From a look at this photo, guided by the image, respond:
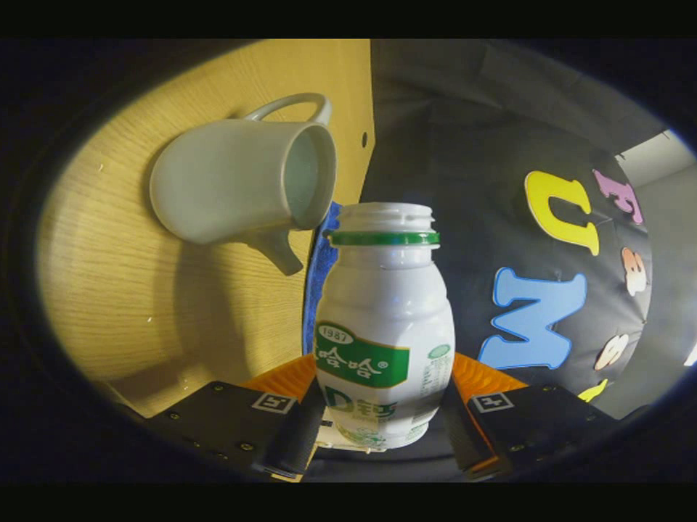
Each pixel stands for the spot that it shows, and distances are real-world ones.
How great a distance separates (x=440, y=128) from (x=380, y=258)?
27.58 inches

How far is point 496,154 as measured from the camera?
487mm

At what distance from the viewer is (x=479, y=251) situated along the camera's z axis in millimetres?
474

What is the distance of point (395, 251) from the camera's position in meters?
0.07

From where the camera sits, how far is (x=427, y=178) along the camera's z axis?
560 millimetres

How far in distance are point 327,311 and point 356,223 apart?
3.9cm

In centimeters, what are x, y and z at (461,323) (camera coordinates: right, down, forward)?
(27.0, 16.8, 45.8)

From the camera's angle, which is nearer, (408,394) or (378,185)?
(408,394)

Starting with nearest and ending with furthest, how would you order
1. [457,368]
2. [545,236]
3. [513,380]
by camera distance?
1. [513,380]
2. [457,368]
3. [545,236]

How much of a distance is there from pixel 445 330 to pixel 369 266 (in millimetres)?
42

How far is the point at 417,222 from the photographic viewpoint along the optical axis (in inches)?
3.09

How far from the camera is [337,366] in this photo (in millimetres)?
78

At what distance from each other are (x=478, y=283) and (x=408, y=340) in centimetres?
48.7

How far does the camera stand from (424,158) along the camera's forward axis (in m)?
0.57

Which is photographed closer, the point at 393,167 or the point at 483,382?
the point at 483,382

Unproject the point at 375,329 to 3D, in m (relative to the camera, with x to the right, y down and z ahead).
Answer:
(0.009, 0.026, 0.071)

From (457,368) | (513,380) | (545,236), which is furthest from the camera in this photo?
(545,236)

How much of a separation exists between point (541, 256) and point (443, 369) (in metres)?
0.62

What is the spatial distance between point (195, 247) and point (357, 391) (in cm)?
12.9

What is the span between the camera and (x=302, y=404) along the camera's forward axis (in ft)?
0.24

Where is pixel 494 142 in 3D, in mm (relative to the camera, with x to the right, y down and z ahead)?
(450, -460, 471)

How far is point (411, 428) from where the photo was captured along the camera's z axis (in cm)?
8.2

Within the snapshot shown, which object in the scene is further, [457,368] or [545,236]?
[545,236]
